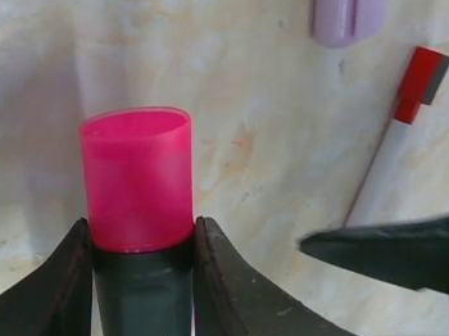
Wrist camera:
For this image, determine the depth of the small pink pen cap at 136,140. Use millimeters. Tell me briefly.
Around 122 mm.
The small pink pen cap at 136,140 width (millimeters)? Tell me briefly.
Probably around 25 mm.
